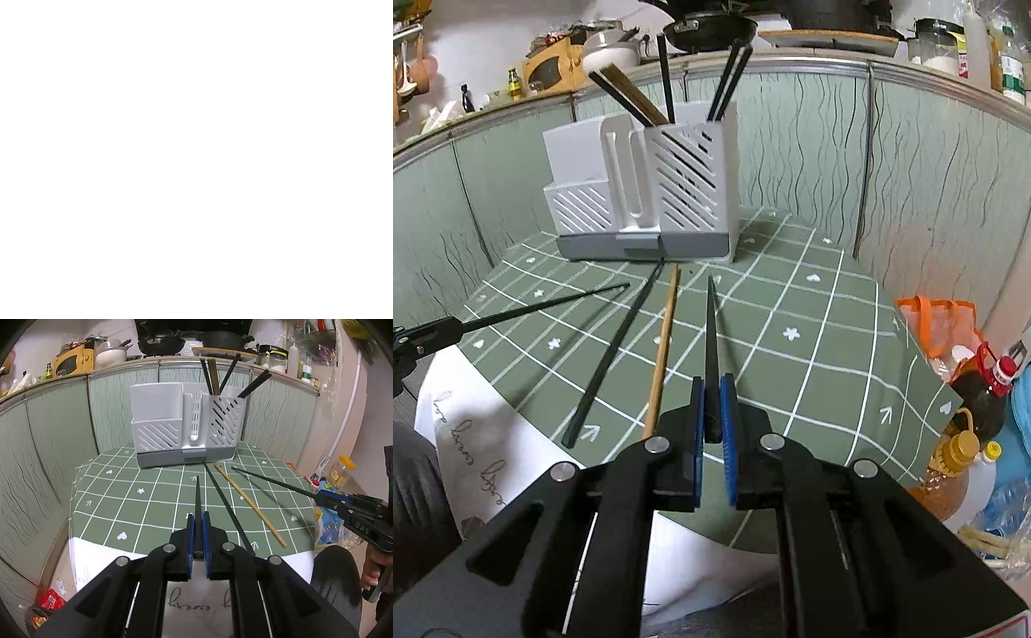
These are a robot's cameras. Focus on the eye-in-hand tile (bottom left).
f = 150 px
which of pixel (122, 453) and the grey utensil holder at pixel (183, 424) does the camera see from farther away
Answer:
Pixel (122, 453) is further away.
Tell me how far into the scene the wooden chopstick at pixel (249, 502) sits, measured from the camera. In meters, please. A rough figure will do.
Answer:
The depth is 0.26 meters.
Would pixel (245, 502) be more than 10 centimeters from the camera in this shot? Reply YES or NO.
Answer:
YES
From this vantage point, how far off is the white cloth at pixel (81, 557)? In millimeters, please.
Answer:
150 millimeters.
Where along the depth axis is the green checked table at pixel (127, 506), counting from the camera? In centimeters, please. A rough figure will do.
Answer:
I'd estimate 24 centimeters.
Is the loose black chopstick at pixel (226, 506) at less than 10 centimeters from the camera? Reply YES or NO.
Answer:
NO
